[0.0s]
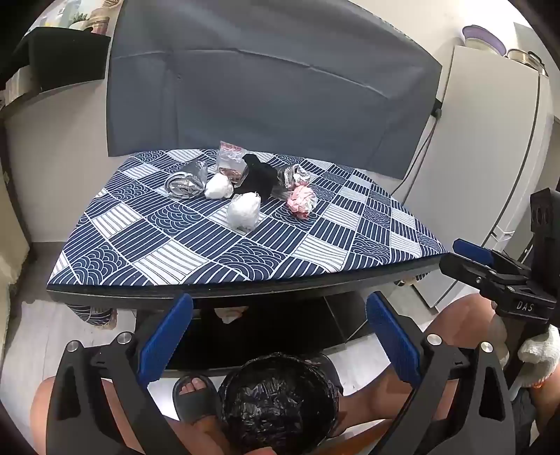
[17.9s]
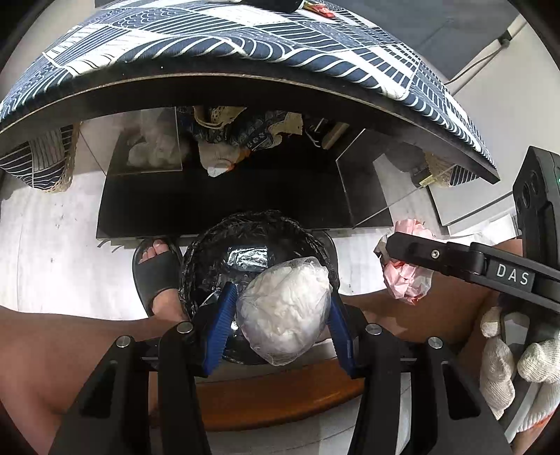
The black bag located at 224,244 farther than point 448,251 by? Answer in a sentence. Behind point 448,251, at a greater camera distance, sits the black bag located at 224,244, by 11.9 inches.
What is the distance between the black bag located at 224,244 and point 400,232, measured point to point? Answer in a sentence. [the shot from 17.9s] A string stretched from the black bag located at 224,244 to point 400,232 would measure 12.9 inches.
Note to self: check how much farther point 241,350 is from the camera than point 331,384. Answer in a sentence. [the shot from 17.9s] The difference in camera distance, point 241,350 minus point 331,384, is 3.6 inches.
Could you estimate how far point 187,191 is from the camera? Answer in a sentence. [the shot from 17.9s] Point 187,191 lies at roughly 16.5 inches from the camera.
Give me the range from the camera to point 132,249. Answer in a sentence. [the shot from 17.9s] In camera coordinates, point 132,249 has a depth of 15.7 inches.
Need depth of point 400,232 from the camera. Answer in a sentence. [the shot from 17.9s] Seen from the camera, point 400,232 lies at a depth of 5.2 inches.
